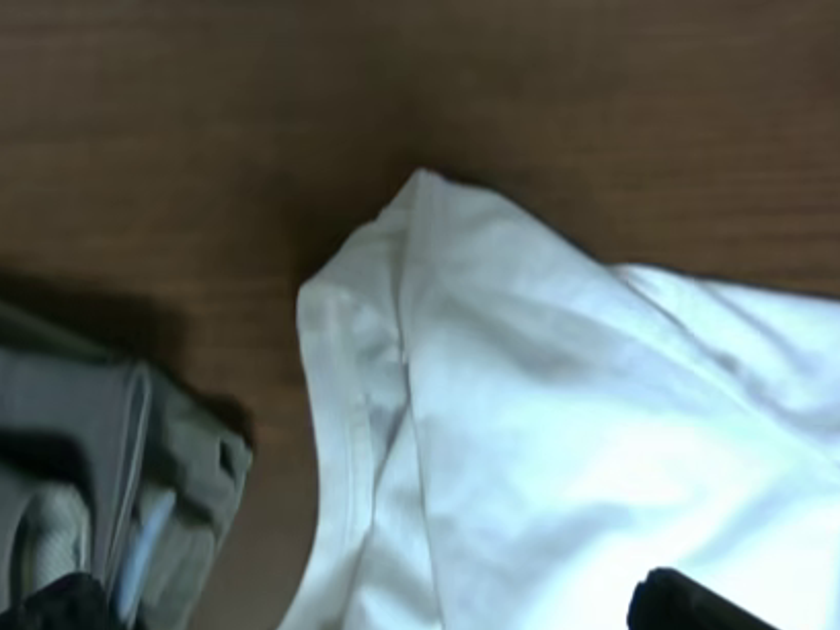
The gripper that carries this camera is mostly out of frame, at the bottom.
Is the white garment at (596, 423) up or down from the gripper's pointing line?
Shift down.
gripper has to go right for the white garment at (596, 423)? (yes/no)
yes
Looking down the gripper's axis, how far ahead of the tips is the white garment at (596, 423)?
15.1 cm ahead.
